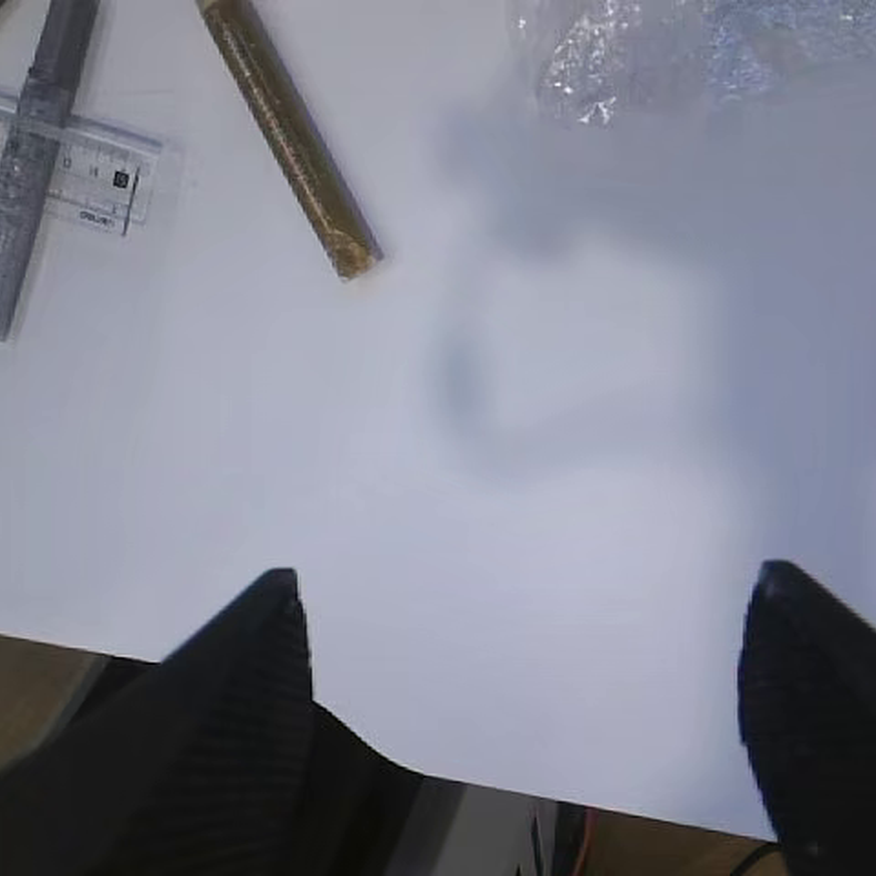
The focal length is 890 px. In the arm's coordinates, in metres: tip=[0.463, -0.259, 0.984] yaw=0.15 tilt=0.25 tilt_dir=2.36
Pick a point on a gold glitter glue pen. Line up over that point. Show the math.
Gold glitter glue pen: at (325, 187)
Spot straight below the gripper: (595, 353)
Offset right in the picture ≈ -0.091 m
Offset up in the picture ≈ 0.055 m
Picture right, in the arm's axes = (cos(yaw), sin(yaw)) = (cos(0.15), sin(0.15)) = (0.989, 0.149)
Picture up, in the arm's axes = (-sin(yaw), cos(yaw)) = (-0.149, 0.989)
Move = offset right × picture right + offset up × picture up = -0.091 × (0.989, 0.149) + 0.055 × (-0.149, 0.989) = (-0.098, 0.041) m
Goal = tip + move = (0.463, -0.259) + (-0.098, 0.041) = (0.365, -0.218) m
Length of the move = √((-0.098)² + 0.041²) = 0.106 m
Already lined up (within 0.02 m)? 0.106 ≥ 0.02, so no
